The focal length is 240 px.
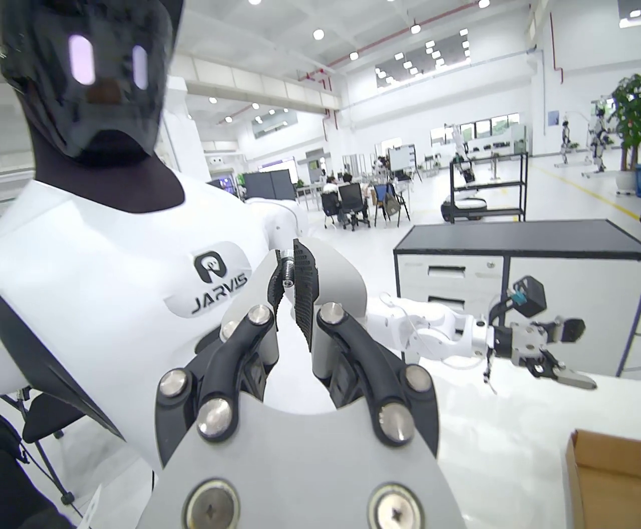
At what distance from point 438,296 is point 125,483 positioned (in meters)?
2.04

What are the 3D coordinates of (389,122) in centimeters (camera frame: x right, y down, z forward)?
(224.7, -369.2, 657.5)

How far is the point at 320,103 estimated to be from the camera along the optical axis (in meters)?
6.70

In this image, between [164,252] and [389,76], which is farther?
[389,76]

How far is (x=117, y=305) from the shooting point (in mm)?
200

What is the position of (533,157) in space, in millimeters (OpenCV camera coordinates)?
(5484, -2372, 5436)

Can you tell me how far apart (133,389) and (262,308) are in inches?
8.06

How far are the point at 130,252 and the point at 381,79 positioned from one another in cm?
803.8

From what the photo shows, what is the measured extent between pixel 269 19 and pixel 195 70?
1750 mm

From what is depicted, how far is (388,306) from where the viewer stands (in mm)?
540

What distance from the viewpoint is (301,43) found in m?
5.26

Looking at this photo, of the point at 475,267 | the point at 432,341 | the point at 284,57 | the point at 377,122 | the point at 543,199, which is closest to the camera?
the point at 432,341

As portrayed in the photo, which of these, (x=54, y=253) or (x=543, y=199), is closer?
(x=54, y=253)

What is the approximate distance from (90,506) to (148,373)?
1.80 meters

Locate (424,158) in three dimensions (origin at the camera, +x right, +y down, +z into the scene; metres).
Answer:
(3.085, -2.576, 6.289)

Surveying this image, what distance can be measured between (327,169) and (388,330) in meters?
6.60

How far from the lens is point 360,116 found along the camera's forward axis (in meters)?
6.81

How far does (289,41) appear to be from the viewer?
510.5 centimetres

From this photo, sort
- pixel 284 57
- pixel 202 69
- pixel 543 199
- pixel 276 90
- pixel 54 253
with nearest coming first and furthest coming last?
pixel 54 253
pixel 543 199
pixel 202 69
pixel 284 57
pixel 276 90

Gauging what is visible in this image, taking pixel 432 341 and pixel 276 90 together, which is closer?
pixel 432 341

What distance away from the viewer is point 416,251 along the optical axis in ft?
3.13

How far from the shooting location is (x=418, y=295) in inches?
39.77

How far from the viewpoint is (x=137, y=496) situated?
4.066 ft
